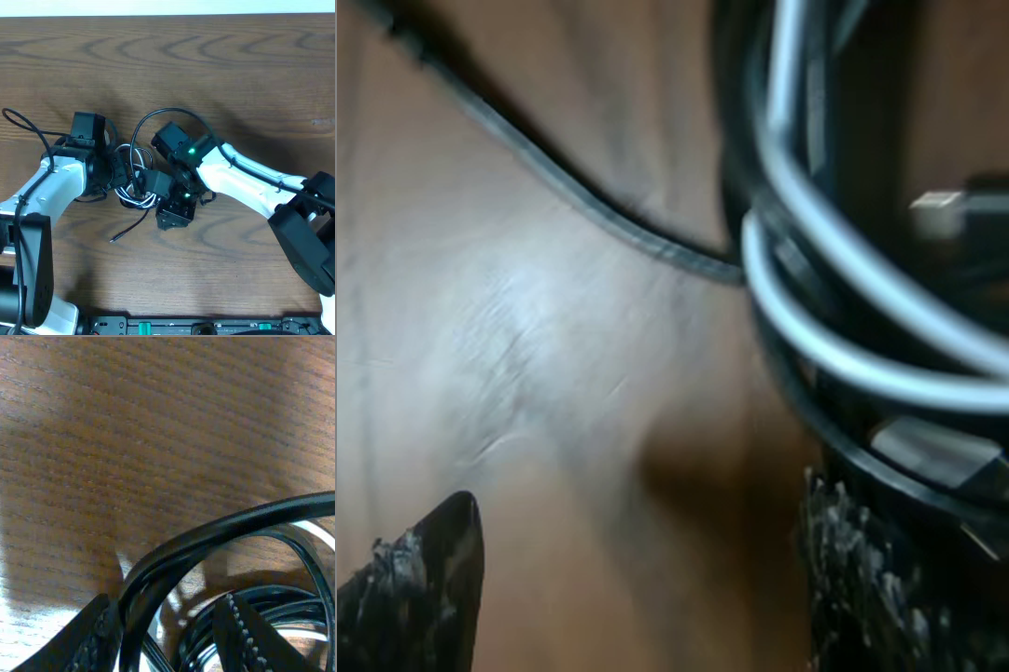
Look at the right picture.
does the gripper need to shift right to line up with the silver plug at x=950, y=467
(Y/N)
Y
